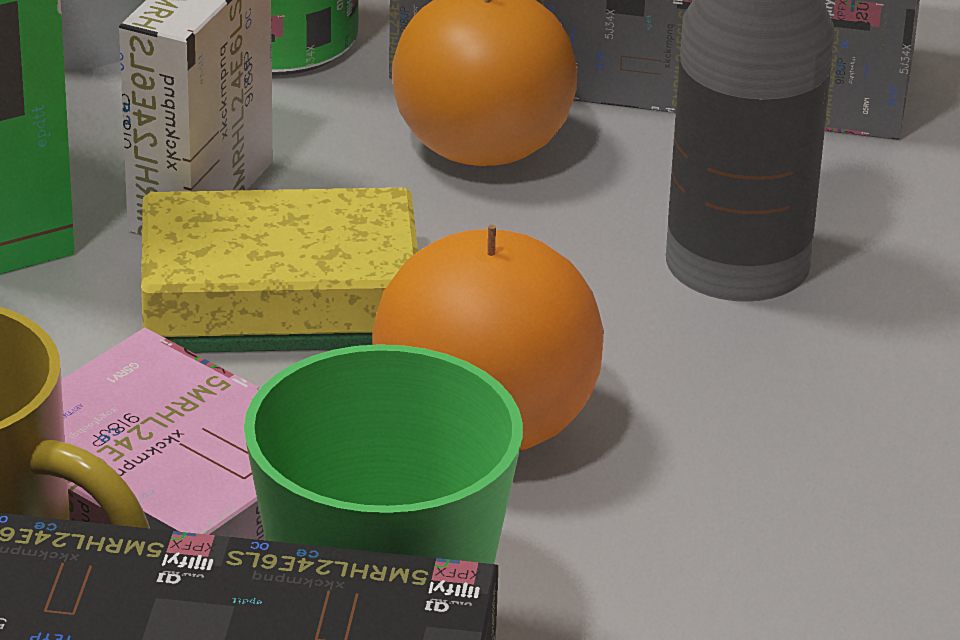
Distance of point (766, 176) from the lens? Use a full sentence. -> The z-distance from the camera to point (766, 176) is 108.4 centimetres.
How far away from the viewer does the box at pixel (195, 97) sit? Use a full sentence. -> The camera's distance to the box at pixel (195, 97) comes out to 109.9 centimetres.
What's the depth of point (331, 223) in this frame? Use a full sentence. -> Measured from the camera, point (331, 223) is 109.6 centimetres away.
Looking at this photo, what's the depth of the sponge at pixel (271, 266)? Use a full sentence. -> The camera's distance to the sponge at pixel (271, 266) comes out to 107.4 centimetres.
